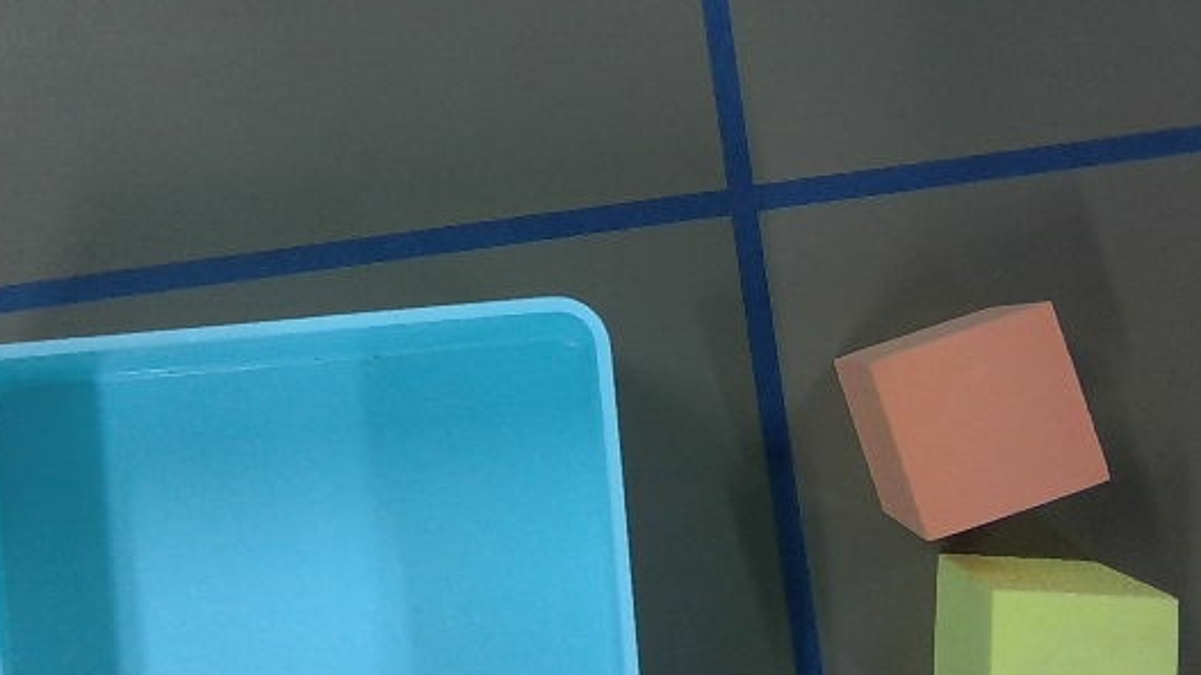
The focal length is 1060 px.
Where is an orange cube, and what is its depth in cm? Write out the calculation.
Position in the image: (971, 416)
Edges: (867, 455), (1079, 384)
Apparent size = √((1079 − 867)² + (455 − 384)²) = 224 px
Physical size ≈ 7.5 cm
Distance from the camera = focal length × physical size ÷ apparent size = 1060 × 7.5 ÷ 224 = 35.5 cm
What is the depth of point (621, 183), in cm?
40.0
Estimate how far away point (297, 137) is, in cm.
40.0
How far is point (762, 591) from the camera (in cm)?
39.7
